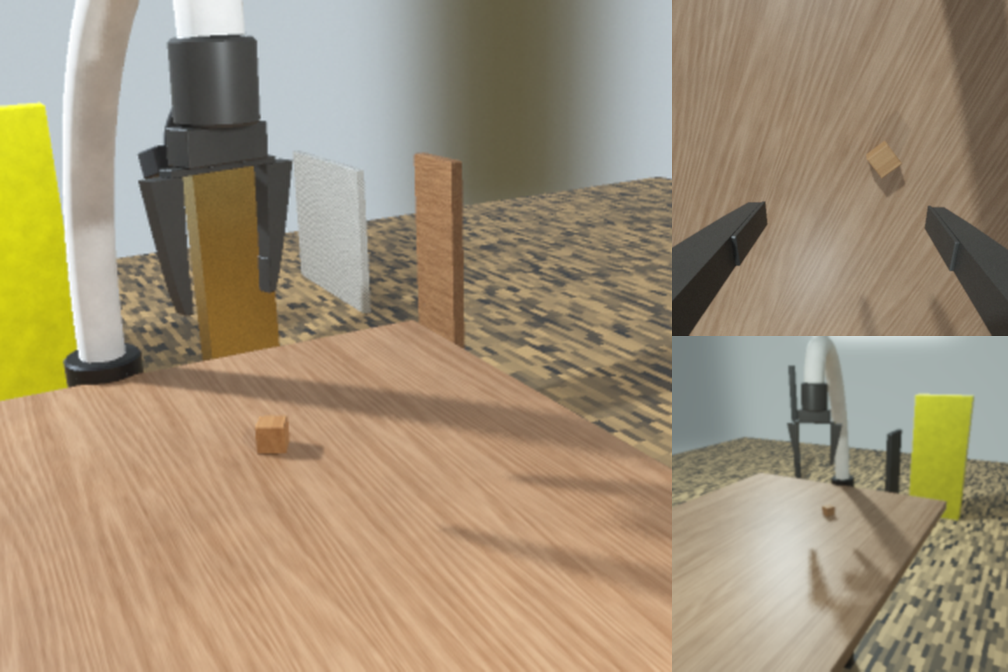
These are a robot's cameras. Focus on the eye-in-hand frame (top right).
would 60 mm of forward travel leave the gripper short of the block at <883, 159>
yes
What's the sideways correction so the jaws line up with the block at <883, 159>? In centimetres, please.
right by 3.8 cm
